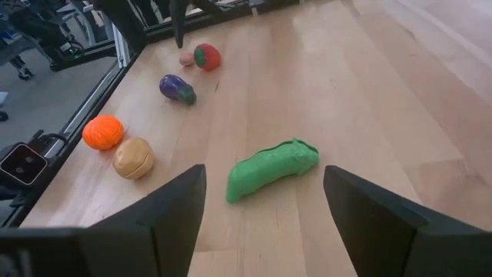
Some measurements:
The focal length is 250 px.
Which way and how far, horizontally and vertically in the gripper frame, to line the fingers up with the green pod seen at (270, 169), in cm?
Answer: Move 1.2 cm to the right and 5.1 cm down.
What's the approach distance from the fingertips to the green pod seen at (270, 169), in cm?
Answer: 10.4 cm.
